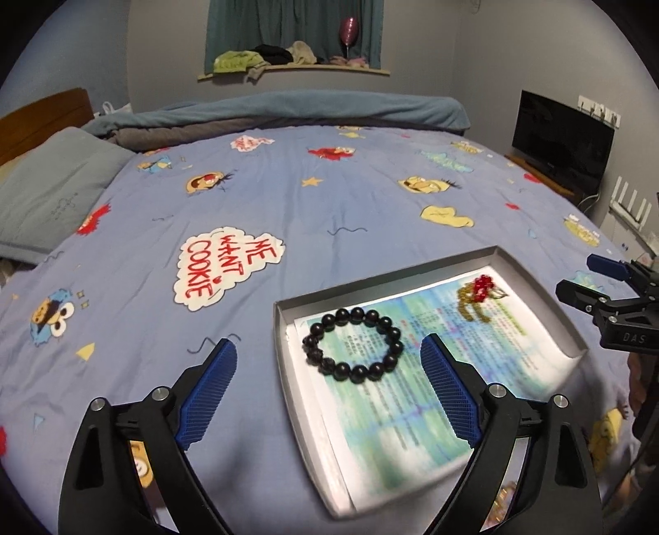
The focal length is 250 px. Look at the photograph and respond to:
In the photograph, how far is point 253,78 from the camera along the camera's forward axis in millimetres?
1530

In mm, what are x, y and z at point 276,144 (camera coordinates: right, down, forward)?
(-164, -398, 710)

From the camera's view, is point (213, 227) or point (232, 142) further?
point (232, 142)

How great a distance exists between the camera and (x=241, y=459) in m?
0.149

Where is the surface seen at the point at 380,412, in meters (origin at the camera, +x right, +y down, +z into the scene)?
(0.041, 0.114, 0.181)

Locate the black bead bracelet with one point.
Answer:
(353,346)

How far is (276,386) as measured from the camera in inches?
7.86

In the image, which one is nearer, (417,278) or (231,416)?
(231,416)

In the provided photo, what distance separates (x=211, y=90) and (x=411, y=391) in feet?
7.522

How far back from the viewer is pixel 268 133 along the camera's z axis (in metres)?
0.827

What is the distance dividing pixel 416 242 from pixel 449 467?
0.944 feet

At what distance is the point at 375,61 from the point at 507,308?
234.3 cm

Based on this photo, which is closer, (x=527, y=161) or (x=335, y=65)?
(x=527, y=161)

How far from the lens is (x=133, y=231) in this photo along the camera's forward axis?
35.8 cm

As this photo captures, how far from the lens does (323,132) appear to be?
0.833 metres

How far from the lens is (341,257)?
0.323 m

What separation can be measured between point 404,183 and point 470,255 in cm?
28.0

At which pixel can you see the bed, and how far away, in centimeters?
(288, 198), 44.5 centimeters

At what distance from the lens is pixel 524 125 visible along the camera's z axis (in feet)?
3.514
